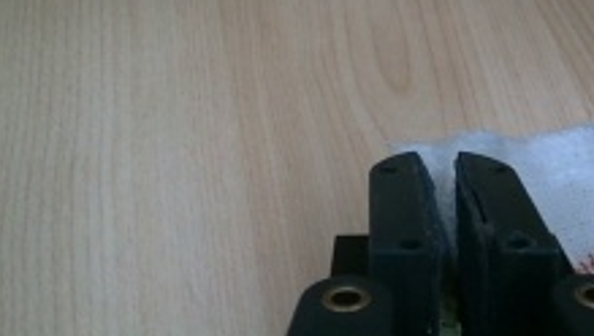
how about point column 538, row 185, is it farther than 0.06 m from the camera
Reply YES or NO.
YES
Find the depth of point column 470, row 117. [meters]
0.150 m
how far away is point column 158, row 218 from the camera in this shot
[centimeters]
14.1 cm
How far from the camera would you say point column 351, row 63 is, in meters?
0.159 m
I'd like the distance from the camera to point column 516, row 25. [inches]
6.4 in
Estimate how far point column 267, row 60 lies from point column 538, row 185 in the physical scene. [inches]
3.1 in
